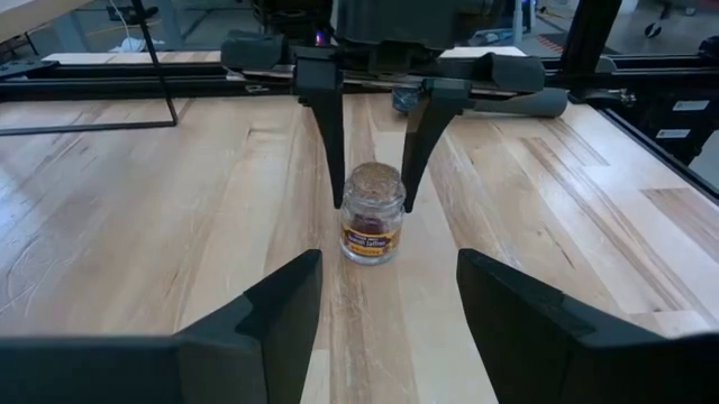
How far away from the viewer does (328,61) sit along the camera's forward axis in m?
0.201

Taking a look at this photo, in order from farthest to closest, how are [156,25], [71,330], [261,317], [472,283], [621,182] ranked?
[156,25] > [621,182] > [71,330] > [472,283] > [261,317]

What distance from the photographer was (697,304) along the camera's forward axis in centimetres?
22.5

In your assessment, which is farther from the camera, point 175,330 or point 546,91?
point 546,91

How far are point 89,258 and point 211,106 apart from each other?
0.825ft

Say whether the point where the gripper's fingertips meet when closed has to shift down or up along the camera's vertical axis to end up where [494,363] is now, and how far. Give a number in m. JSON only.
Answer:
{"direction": "down", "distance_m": 0.018}

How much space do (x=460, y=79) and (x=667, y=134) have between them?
0.496 metres

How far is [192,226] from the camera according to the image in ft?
0.909

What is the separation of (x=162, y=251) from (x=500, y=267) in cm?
24.3

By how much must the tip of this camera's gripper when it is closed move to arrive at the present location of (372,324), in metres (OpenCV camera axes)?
(-0.004, 0.051, 0.104)

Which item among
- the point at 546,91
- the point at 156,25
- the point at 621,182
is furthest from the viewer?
the point at 156,25

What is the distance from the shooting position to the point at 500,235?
0.272 meters

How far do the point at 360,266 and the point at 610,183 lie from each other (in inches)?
9.56

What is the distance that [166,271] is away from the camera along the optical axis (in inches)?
9.59

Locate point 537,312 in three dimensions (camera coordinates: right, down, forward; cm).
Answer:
(3.3, 2.0, 6.8)

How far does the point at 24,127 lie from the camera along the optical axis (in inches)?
15.91

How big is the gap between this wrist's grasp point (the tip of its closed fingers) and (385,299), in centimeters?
12.4

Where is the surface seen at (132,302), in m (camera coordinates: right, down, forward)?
(-0.143, 0.060, 0.224)

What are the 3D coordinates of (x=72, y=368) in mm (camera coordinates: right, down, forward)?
(-28, 16, 34)

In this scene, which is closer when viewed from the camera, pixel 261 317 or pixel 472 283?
pixel 261 317

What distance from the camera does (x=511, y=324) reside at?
0.077 m

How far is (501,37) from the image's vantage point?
2.265m

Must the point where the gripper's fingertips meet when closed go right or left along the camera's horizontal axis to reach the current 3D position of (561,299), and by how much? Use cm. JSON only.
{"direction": "right", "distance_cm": 3.0}

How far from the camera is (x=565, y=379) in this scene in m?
0.061

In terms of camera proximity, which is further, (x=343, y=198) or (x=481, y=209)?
(x=481, y=209)

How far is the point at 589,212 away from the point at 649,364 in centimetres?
28.8

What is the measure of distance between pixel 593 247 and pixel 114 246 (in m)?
0.348
